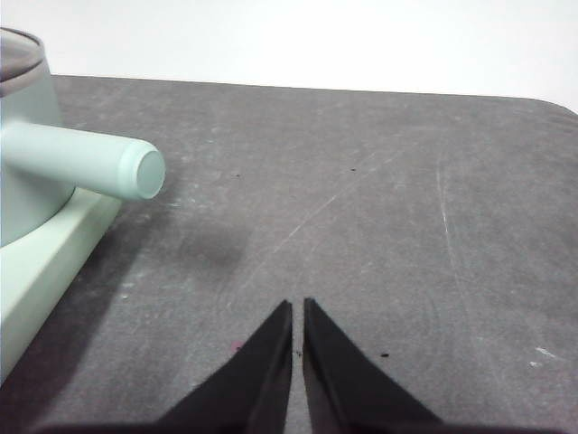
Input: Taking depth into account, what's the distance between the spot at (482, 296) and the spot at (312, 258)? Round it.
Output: 5 inches.
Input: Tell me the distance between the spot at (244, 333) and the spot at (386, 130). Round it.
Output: 15 inches.
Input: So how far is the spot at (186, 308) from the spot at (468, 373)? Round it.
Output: 7 inches.
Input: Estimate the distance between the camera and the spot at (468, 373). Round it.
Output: 10 inches.
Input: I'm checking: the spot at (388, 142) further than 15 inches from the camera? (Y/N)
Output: Y.
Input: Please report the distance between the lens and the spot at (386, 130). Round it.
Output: 22 inches.
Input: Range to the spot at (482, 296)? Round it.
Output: 12 inches.
